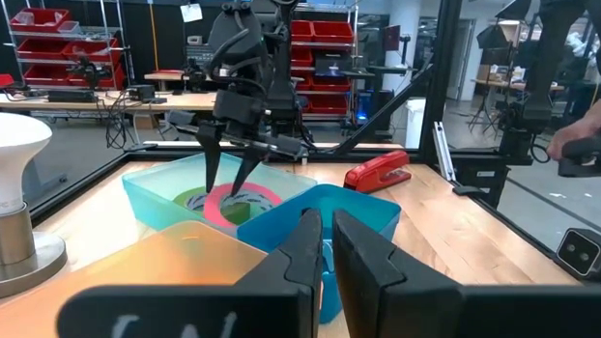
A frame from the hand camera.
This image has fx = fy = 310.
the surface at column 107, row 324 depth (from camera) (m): 0.03
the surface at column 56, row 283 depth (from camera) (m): 0.25
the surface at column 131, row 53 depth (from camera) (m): 3.65
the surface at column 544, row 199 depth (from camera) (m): 2.40
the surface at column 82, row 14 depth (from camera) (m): 3.50
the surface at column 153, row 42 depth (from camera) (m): 3.64
